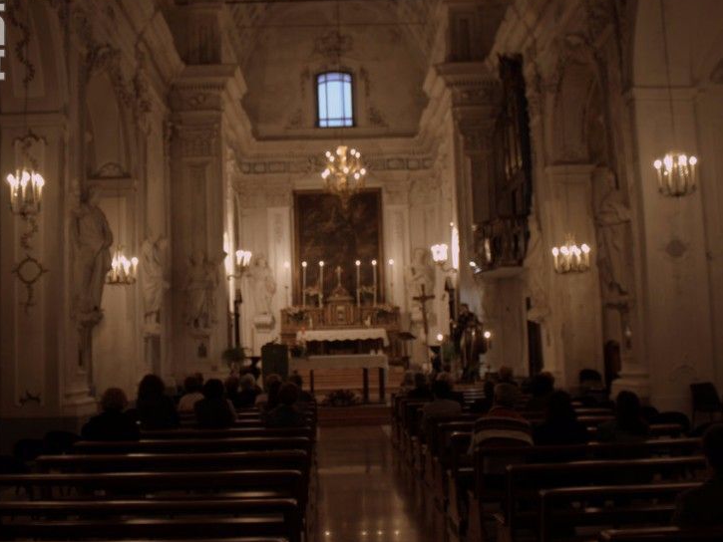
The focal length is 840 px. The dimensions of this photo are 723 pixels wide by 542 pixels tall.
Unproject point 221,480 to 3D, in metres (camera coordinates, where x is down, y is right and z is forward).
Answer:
(1.17, -0.78, 4.61)

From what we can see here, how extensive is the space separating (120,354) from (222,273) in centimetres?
601

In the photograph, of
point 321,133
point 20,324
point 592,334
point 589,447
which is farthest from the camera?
point 321,133

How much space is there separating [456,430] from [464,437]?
780mm

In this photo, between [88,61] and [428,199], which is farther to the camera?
[428,199]

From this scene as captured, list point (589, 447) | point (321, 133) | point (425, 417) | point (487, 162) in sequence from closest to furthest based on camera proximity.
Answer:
1. point (589, 447)
2. point (425, 417)
3. point (487, 162)
4. point (321, 133)

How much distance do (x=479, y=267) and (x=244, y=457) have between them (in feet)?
46.4

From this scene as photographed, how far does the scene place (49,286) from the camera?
10.4m

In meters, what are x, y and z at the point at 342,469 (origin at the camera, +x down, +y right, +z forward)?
(2.42, -0.23, 10.15)

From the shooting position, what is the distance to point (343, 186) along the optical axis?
2235 cm

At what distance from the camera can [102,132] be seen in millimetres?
14937

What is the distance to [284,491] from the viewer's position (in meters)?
5.22

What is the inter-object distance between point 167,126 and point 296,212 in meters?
8.68

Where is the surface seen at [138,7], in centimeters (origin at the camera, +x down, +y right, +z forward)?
(-487, -412, 1543)

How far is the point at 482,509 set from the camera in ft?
18.1

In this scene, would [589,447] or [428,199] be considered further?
[428,199]

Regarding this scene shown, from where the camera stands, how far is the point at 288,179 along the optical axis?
2796 cm

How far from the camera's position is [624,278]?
11.5m

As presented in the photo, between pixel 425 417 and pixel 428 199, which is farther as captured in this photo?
pixel 428 199

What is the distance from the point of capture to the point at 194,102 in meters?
20.4

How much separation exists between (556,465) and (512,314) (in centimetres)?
1509

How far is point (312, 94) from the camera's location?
28.4 meters

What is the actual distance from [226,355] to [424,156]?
11942 millimetres
